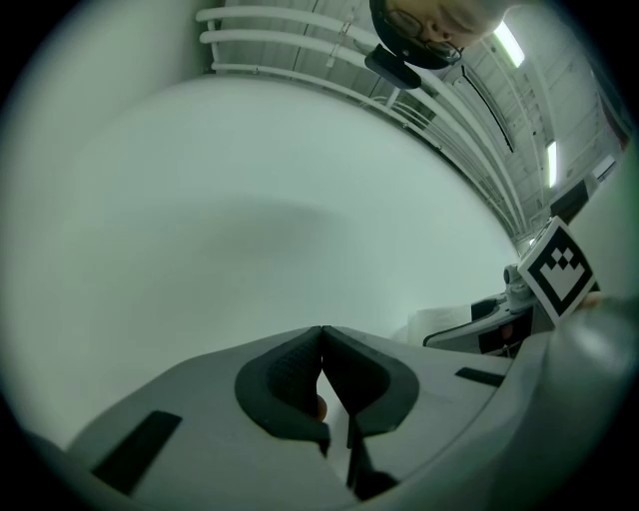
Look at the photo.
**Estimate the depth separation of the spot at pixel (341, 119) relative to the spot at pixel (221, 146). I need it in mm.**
292 millimeters.

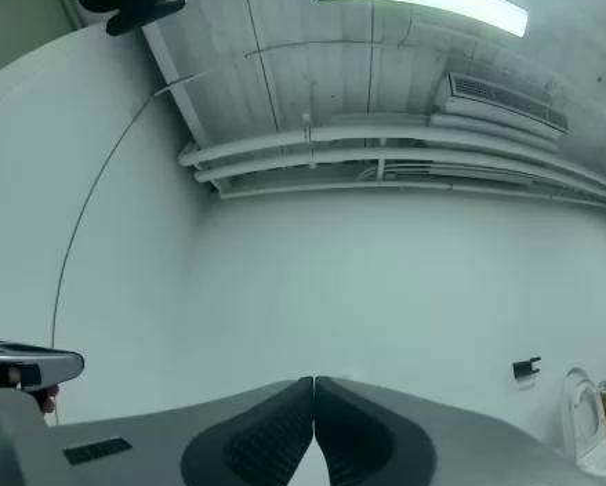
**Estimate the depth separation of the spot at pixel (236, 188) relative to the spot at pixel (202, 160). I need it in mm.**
392 millimeters.

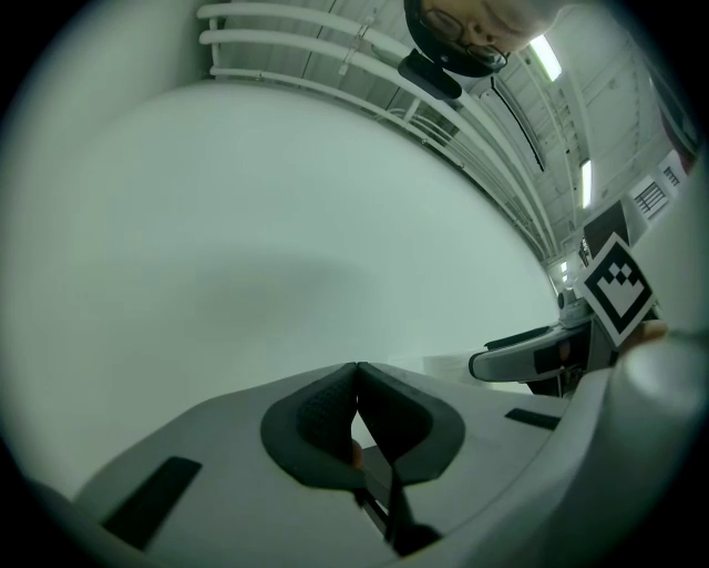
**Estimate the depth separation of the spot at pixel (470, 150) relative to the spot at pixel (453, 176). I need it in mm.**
151 millimeters.

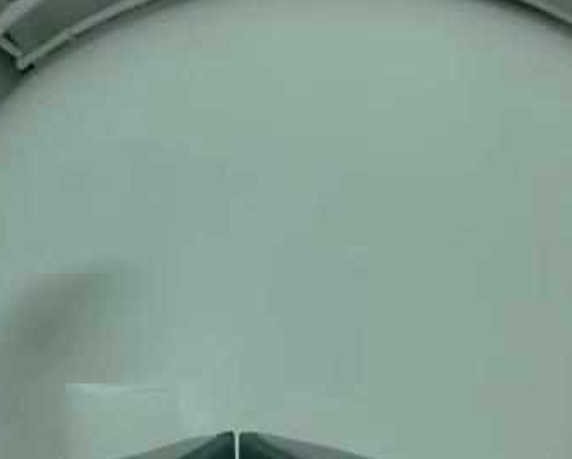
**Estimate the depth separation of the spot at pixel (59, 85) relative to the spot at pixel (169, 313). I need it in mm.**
439 millimeters.

